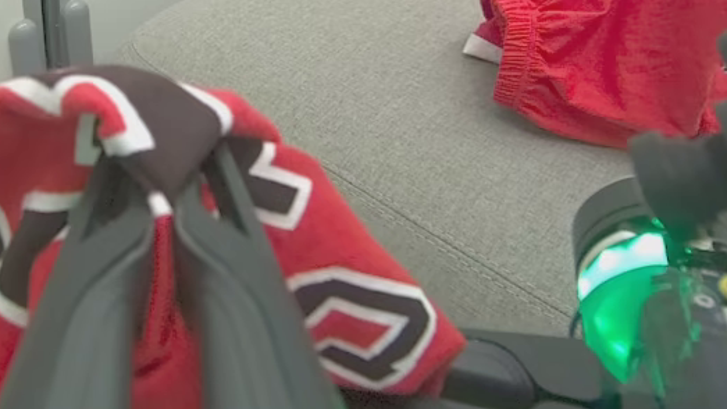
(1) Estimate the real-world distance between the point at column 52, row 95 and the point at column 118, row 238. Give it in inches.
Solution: Best guess: 0.8in.
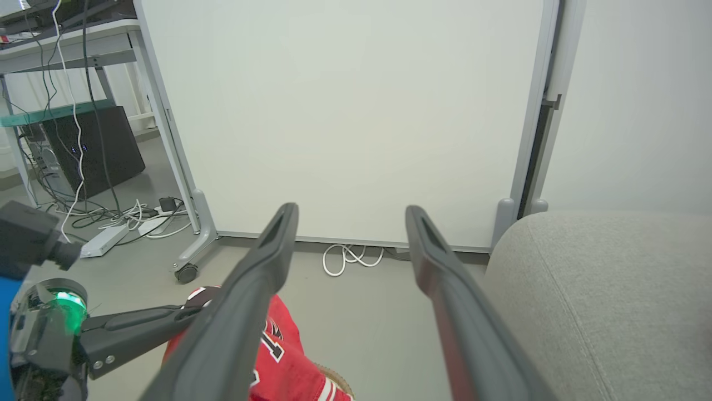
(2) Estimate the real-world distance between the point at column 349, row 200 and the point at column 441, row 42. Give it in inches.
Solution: Best guess: 18.3in.
